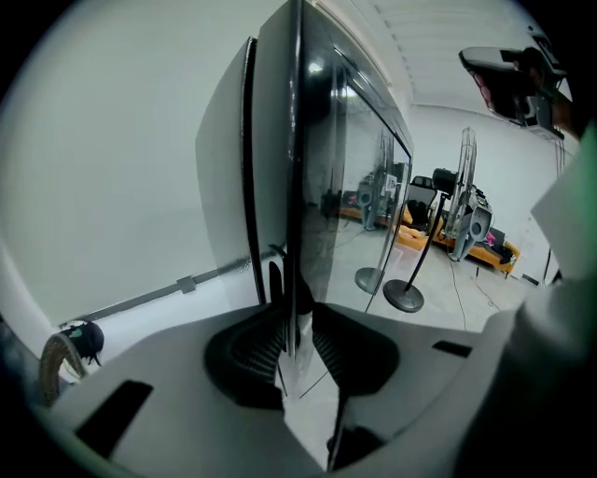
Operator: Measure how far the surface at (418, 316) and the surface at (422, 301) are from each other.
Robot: 158 millimeters
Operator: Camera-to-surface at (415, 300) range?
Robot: 964 millimeters
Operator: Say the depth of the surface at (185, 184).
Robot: 452 millimeters
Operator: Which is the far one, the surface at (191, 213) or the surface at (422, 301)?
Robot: the surface at (422, 301)
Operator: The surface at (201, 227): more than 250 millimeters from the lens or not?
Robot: yep
